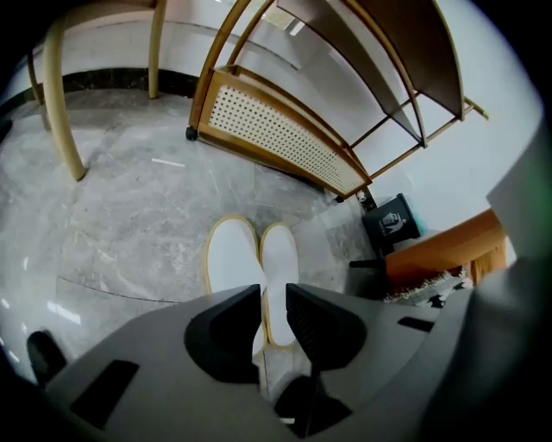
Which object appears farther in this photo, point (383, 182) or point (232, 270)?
point (383, 182)

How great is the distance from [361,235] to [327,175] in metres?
0.45

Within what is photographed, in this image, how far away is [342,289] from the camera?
38.4 centimetres

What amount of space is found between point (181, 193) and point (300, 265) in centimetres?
32.6

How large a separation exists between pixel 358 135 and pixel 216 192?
77.3 cm

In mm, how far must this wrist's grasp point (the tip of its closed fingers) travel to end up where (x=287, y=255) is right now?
193

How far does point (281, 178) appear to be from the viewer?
17.11 inches

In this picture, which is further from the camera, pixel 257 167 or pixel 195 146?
pixel 257 167

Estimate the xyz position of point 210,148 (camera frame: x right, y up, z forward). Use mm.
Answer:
(-180, 206, 318)

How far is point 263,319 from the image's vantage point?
0.720 feet

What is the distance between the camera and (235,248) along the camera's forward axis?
0.25 m

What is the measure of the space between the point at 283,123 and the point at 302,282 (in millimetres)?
398

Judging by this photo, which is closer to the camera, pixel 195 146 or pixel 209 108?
pixel 209 108

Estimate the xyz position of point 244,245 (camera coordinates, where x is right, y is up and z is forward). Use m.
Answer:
(-0.064, -0.052, 0.268)

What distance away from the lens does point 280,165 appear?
15.39 inches

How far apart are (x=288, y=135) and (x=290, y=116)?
49mm

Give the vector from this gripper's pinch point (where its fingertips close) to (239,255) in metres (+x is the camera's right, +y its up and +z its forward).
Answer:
(-0.080, -0.016, 0.144)

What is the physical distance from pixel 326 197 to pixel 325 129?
335mm

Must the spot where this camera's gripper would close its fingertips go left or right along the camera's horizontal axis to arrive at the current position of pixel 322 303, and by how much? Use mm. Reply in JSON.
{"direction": "right", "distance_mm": 19}

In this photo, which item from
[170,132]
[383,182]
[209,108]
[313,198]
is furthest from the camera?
[383,182]

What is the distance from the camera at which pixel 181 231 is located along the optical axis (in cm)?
20.8

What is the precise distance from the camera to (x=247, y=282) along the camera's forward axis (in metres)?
0.24

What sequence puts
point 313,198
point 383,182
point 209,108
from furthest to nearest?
point 383,182
point 313,198
point 209,108

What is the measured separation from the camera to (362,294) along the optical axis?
1.454ft

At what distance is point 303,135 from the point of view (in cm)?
30.2

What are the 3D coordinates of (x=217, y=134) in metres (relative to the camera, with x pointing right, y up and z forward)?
(-0.145, 0.221, 0.280)

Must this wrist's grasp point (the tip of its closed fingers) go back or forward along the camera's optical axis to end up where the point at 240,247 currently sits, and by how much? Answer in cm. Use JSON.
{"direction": "forward", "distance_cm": 15.1}
